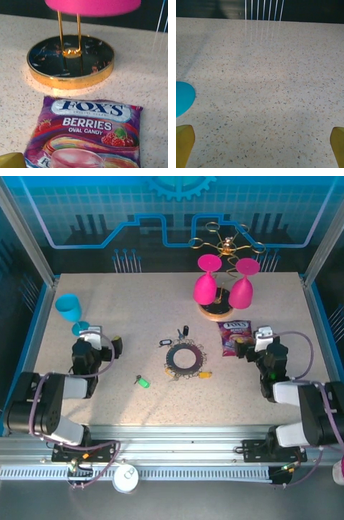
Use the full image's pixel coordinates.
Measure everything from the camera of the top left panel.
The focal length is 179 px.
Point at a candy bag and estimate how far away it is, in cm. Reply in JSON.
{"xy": [85, 153], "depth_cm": 17.0}
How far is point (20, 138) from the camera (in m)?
0.212
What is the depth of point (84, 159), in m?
0.166
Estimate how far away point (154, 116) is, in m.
0.250
